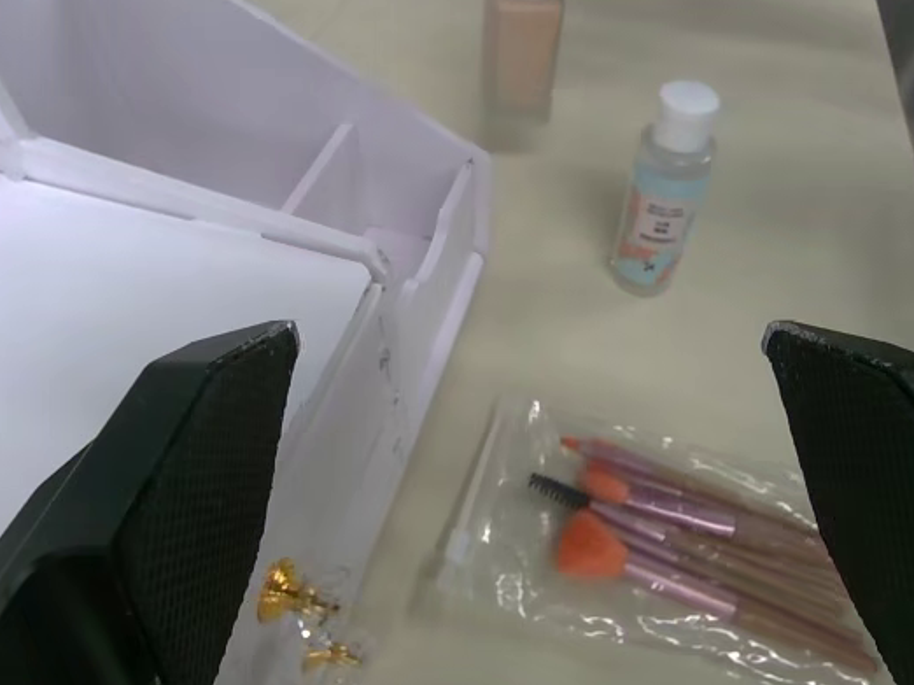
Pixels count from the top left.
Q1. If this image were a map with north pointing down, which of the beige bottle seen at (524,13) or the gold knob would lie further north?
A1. the gold knob

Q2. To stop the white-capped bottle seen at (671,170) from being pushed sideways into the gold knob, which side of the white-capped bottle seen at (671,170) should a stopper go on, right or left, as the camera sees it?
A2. left

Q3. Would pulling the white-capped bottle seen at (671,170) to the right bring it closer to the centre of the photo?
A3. no

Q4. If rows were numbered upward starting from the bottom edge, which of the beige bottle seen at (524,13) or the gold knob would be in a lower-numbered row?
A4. the gold knob

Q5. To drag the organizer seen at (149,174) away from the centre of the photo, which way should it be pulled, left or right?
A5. left

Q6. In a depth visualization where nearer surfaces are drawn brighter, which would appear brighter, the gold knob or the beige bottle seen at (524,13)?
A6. the gold knob

